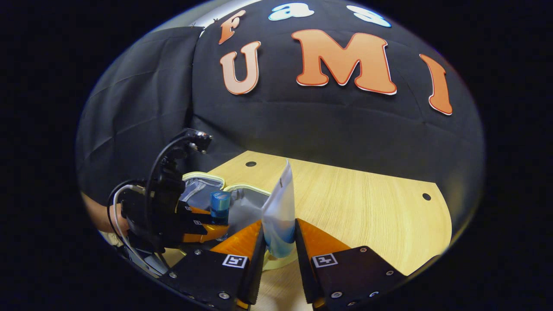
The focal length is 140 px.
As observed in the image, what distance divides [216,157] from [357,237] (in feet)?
3.079

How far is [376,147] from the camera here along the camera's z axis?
44.4 cm

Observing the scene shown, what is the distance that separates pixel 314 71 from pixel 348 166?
470 mm

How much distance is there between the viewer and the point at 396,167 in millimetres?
436

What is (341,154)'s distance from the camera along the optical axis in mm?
543

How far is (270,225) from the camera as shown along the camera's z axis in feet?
0.322

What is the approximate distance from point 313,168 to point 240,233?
0.537 metres

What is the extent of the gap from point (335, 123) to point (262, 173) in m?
0.379

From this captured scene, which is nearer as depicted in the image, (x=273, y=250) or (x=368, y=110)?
(x=273, y=250)

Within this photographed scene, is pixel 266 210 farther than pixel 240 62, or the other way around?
pixel 240 62

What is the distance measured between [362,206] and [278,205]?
1.333 ft

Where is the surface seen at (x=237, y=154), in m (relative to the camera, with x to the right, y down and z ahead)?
(-0.267, -0.037, 0.853)

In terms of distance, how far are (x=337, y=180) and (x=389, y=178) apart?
270 mm

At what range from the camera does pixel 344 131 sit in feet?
1.574

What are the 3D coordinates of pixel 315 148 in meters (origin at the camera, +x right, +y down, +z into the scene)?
(0.156, -0.055, 0.588)

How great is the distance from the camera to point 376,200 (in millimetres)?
380

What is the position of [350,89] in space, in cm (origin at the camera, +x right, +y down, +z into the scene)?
(24.1, -27.2, 37.0)

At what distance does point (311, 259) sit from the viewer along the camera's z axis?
0.062 meters

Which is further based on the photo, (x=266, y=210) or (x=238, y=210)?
(x=238, y=210)

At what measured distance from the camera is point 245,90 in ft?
1.856

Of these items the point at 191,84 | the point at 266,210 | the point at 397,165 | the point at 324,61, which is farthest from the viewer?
the point at 191,84

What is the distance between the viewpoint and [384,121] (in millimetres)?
369

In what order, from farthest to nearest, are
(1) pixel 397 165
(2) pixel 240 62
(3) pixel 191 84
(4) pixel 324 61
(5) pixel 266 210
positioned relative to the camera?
1. (3) pixel 191 84
2. (2) pixel 240 62
3. (1) pixel 397 165
4. (4) pixel 324 61
5. (5) pixel 266 210
